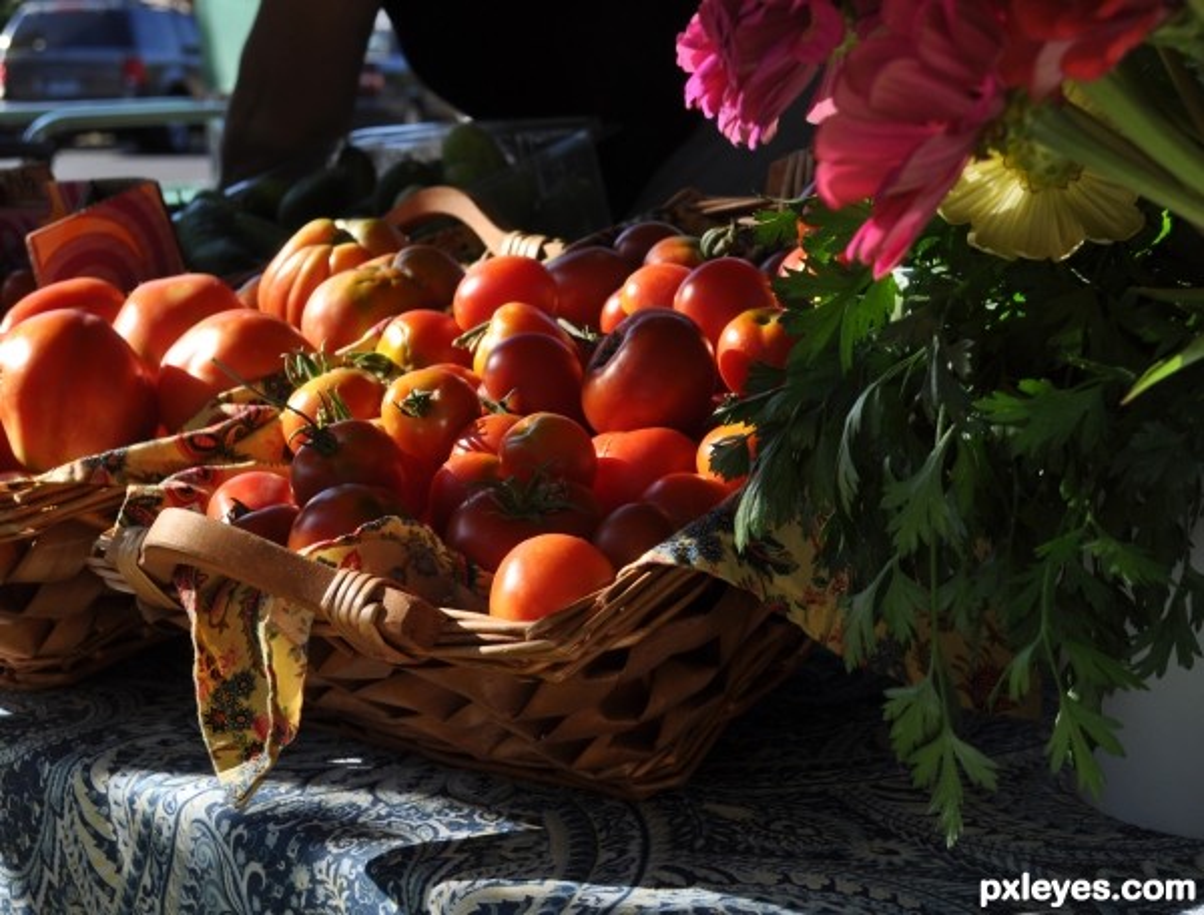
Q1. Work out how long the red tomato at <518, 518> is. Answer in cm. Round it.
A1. 7 centimeters

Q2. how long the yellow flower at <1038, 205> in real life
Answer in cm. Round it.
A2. 6 centimeters

